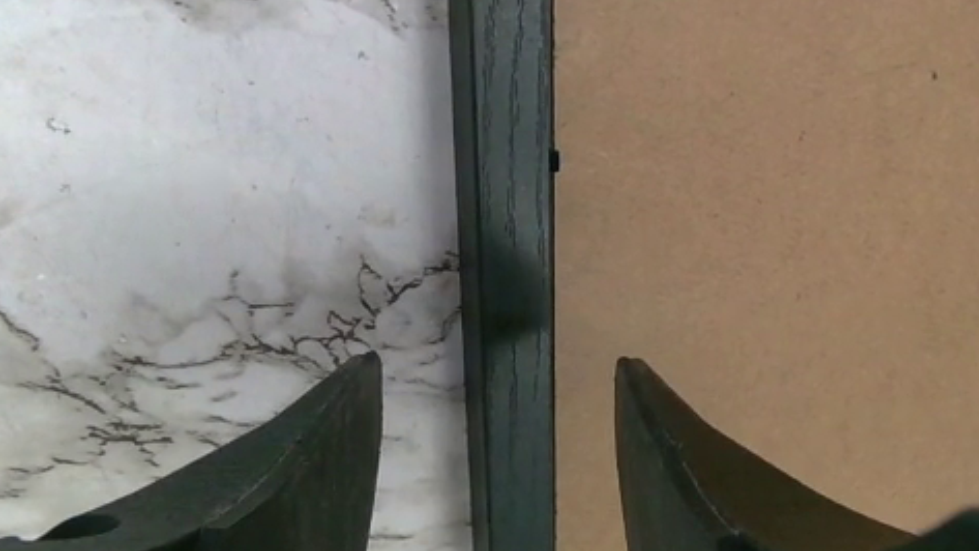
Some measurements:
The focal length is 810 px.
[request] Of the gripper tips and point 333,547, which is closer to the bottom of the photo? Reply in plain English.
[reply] Point 333,547 is closer to the bottom edge than the gripper tips.
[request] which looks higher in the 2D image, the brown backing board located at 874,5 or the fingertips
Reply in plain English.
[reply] In the 2D image, the brown backing board located at 874,5 appears higher than the fingertips.
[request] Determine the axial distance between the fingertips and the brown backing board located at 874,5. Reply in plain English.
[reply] In the gripper's forward direction, the gap from the tips to the brown backing board located at 874,5 measures 7.5 cm.
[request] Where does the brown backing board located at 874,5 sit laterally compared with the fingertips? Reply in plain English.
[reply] In the left-right direction, the brown backing board located at 874,5 is displaced from the claw by 8.0 cm to the right.
